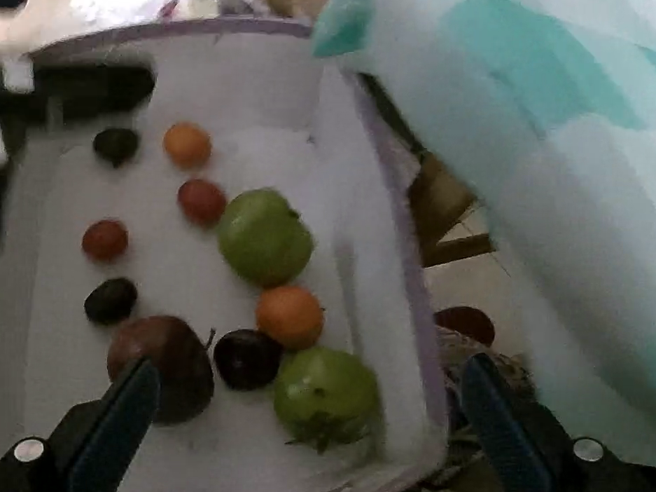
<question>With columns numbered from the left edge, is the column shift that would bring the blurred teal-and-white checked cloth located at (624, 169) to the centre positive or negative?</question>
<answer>negative</answer>
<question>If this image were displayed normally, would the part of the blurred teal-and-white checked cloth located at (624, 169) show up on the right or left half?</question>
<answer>right</answer>
